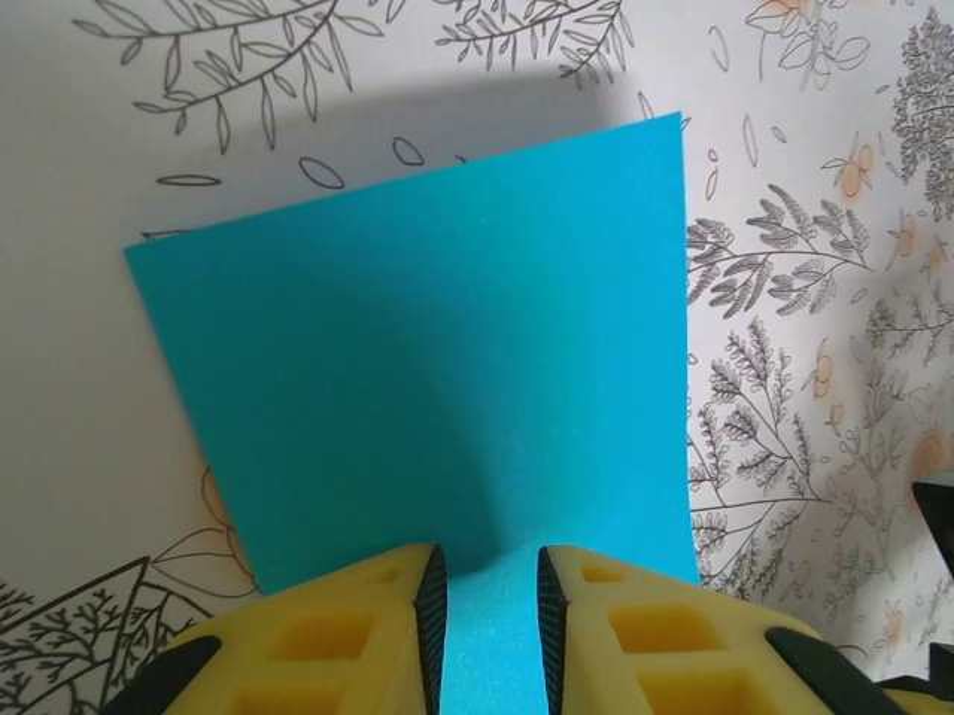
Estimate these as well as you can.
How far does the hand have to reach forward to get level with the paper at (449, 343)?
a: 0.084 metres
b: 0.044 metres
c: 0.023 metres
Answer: c
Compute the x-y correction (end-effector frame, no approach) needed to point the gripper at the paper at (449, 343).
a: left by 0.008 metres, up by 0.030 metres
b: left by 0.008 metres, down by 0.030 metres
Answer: a
